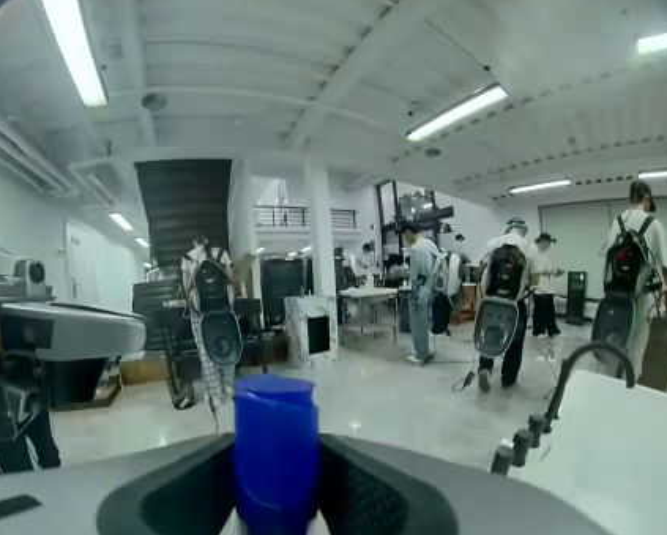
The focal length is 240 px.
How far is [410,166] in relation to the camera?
4384 mm

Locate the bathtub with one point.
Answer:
[659, 458]

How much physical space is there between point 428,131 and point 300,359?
297.9cm

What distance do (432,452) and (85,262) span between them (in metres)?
5.415

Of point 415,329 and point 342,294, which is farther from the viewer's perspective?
point 342,294

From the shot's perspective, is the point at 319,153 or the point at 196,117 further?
the point at 319,153

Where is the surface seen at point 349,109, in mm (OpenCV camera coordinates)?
(249, -1858, 2702)

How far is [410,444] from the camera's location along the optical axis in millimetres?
1268

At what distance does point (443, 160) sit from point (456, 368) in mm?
3432

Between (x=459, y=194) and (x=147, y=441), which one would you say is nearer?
(x=147, y=441)

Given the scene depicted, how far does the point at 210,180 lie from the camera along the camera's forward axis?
10.796 feet

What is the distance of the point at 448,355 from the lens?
2876mm

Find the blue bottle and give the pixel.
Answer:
(278, 505)

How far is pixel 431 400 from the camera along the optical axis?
1.820m

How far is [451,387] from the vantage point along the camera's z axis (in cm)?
202.8

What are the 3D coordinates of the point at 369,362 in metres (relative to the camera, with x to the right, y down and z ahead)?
(0.474, 1.129, 2.781)

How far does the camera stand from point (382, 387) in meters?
2.102

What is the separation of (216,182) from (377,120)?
2.410 m

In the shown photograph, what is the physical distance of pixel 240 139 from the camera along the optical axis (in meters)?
2.735
